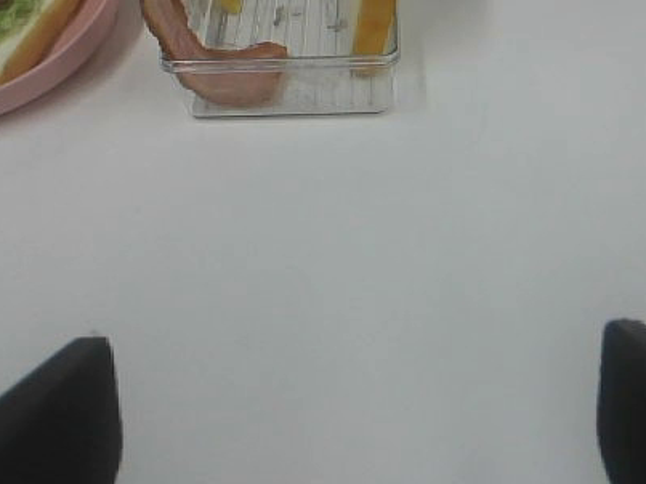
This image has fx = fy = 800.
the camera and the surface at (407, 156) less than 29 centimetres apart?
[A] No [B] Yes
A
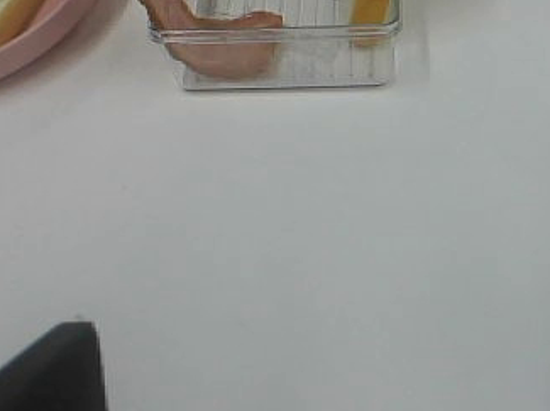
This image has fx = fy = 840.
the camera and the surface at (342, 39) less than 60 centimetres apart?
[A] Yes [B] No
A
